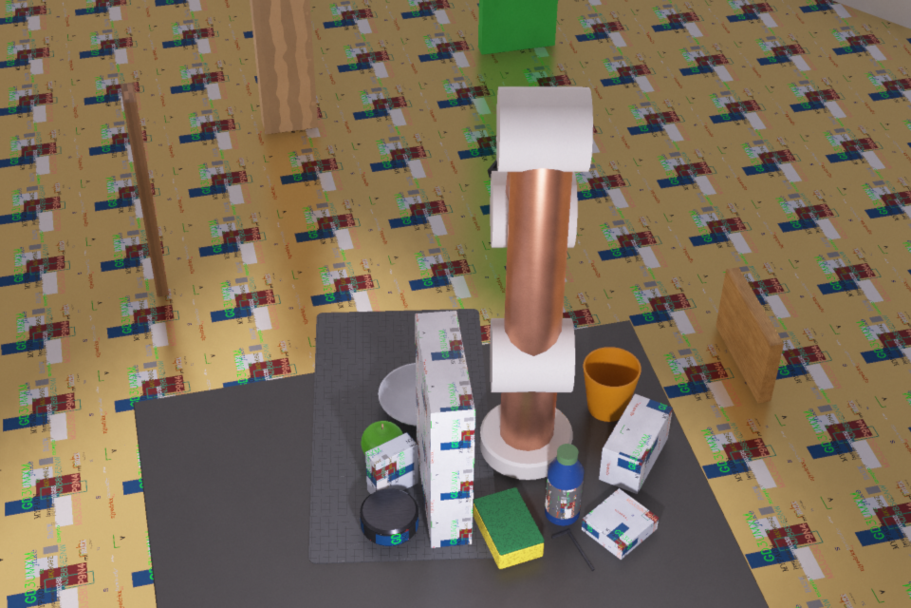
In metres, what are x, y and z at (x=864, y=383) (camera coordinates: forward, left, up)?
(3.676, -1.035, -0.201)

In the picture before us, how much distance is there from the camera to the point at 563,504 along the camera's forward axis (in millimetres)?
2098

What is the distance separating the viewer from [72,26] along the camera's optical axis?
15.990ft

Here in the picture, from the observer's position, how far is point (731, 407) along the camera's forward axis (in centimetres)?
361.1

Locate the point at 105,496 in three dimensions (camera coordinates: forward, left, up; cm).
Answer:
(338.2, 81.5, -44.8)

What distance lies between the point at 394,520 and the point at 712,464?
1.554 metres

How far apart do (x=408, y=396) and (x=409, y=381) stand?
28 mm

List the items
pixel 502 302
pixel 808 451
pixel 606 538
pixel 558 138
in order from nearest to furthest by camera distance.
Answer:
pixel 558 138
pixel 606 538
pixel 808 451
pixel 502 302

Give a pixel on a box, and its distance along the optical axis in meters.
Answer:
(635,444), 2.153 meters

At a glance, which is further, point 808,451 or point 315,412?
point 808,451

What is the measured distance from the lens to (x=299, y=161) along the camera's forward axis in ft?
14.226

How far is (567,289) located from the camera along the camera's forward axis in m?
3.927

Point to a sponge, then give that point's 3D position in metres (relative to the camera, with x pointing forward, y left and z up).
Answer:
(508, 527), at (2.077, -0.075, -0.320)

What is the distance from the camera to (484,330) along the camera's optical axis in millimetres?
3806

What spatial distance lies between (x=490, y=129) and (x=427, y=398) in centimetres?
261.3

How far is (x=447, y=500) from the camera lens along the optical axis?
2.027 m

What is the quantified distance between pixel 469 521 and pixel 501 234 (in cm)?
41.0

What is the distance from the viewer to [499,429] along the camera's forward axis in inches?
87.35
